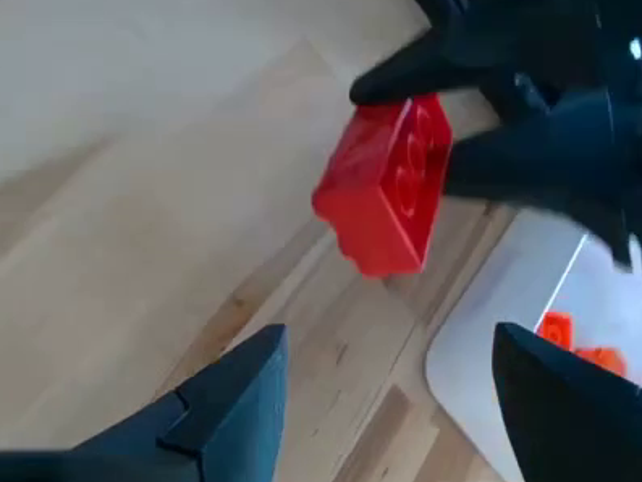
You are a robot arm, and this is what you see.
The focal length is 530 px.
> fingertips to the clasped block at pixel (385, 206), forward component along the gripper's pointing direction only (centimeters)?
5.1 cm.
